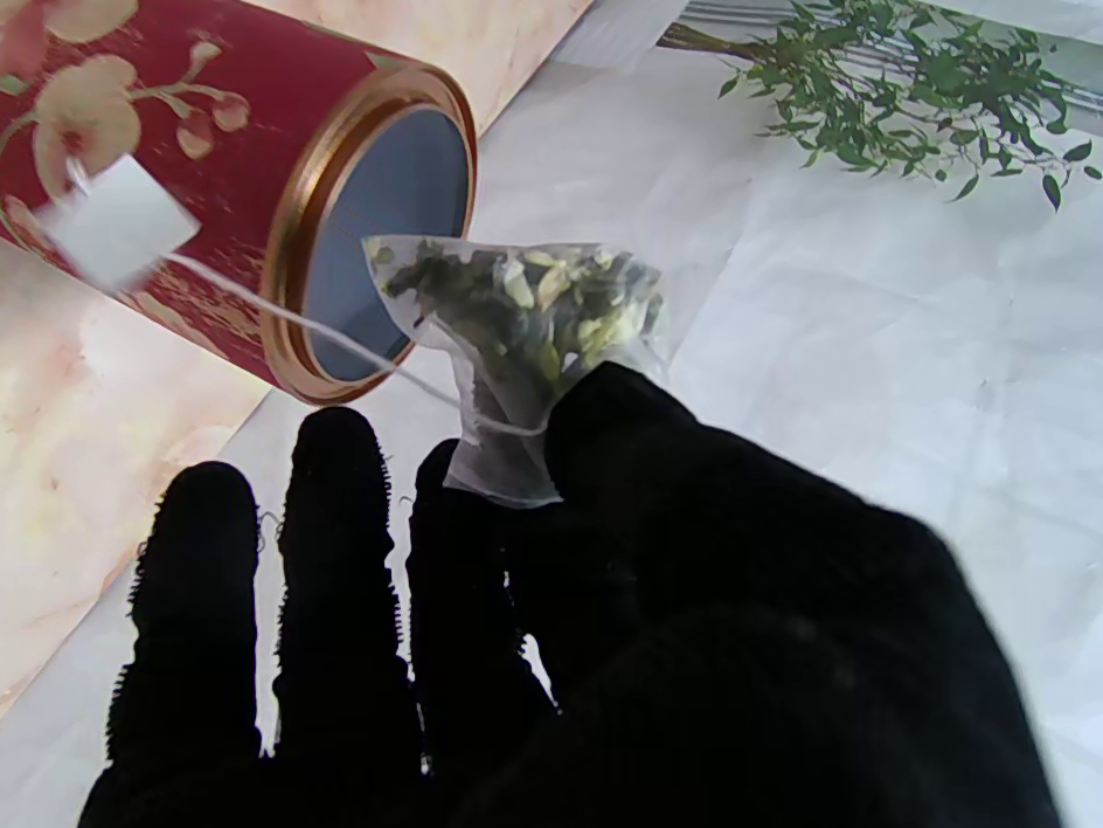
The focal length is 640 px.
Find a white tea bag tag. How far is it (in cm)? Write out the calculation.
Position in the image: (117, 226)
Edges: (87, 187), (153, 265)
Size in the image = √((153 − 87)² + (265 − 187)²) = 102 px
Real size ≈ 2.5 cm
Distance = focal length × real size / size in the image = 640 × 2.5 / 102 = 15.7 cm
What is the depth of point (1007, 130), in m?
0.543
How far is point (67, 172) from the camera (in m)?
0.160
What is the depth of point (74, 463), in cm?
34.0
